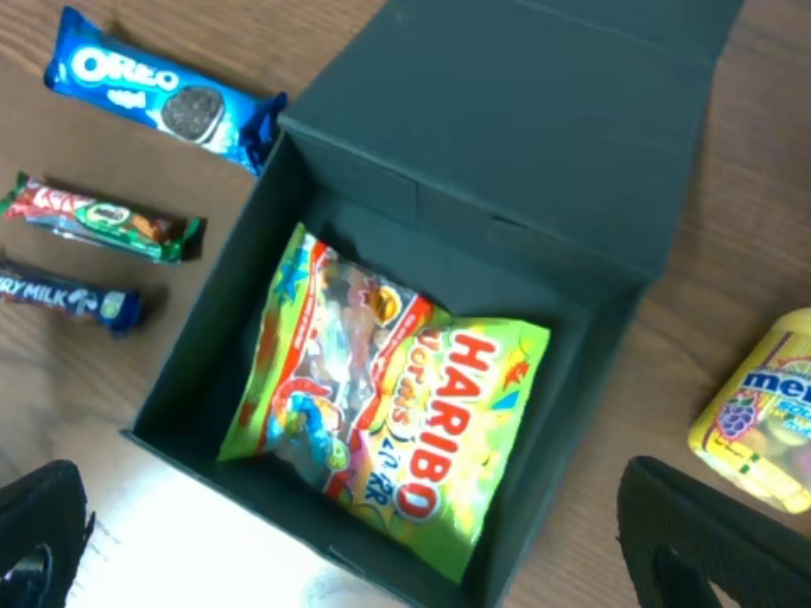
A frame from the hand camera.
Looking down the gripper's axis, the fingertips are behind the box seen at 480,162 by 21cm.
To face the box seen at 480,162 head-on, the hand should translate 7cm right and 2cm up.
